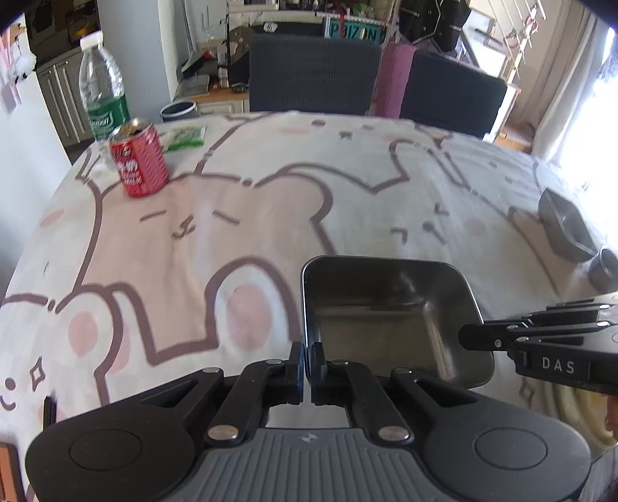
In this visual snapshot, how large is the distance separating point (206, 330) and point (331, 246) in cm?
15.0

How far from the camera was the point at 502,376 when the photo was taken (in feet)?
0.75

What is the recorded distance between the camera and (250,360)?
0.743ft

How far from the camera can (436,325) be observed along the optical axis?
222 mm

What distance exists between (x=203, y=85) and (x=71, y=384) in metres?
2.17

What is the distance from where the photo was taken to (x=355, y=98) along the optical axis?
0.76 metres

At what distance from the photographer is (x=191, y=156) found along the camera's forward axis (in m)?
0.37

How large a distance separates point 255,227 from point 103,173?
292 millimetres

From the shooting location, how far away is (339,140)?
1.359 ft

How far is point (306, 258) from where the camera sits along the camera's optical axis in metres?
0.29

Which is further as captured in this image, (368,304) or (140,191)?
(140,191)

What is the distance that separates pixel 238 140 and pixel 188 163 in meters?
0.09

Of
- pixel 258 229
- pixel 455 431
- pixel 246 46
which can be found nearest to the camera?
pixel 455 431

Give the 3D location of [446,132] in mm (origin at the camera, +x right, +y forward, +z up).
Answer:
(281, 479, 304)

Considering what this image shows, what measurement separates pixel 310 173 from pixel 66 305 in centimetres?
34.0

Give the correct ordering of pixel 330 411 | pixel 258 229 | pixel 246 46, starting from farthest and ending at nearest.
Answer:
pixel 246 46 > pixel 258 229 > pixel 330 411

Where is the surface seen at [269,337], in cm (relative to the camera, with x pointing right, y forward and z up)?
(-3.2, 23.9, -4.7)

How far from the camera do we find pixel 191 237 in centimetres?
28.9

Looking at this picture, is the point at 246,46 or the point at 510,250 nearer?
the point at 510,250

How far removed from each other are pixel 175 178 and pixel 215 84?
1.92 m

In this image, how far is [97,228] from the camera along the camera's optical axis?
288 mm

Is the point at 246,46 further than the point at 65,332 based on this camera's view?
Yes

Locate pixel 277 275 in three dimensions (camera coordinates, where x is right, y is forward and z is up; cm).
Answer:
(-2.9, 27.2, 0.6)
